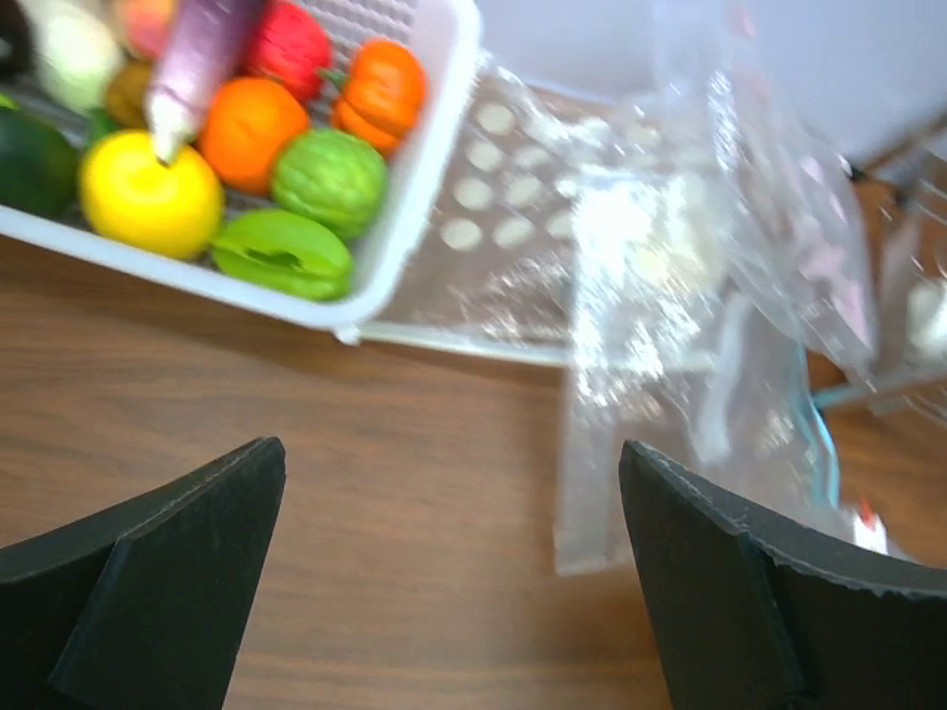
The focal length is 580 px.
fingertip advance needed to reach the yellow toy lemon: 21.6 cm
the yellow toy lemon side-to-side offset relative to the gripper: left by 19.2 cm
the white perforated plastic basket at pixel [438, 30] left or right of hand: left
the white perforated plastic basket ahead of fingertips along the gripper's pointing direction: 35.6 cm
